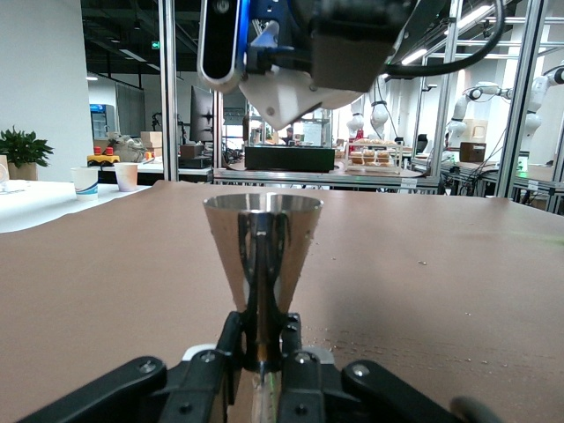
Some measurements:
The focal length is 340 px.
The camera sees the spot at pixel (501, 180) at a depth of 1.17 m.
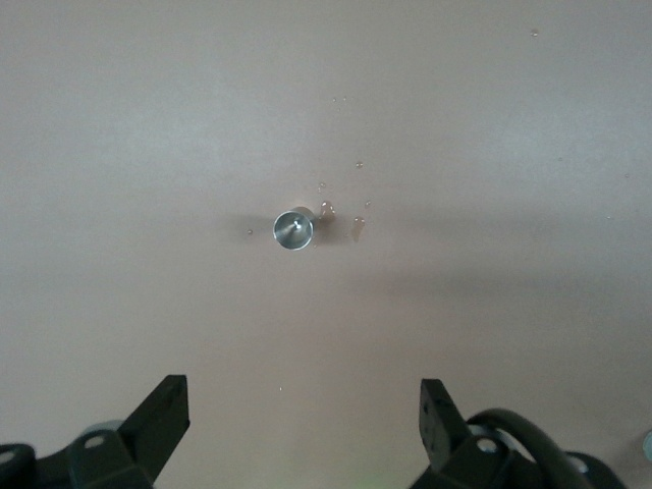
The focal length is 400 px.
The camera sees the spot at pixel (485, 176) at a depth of 0.58 m.
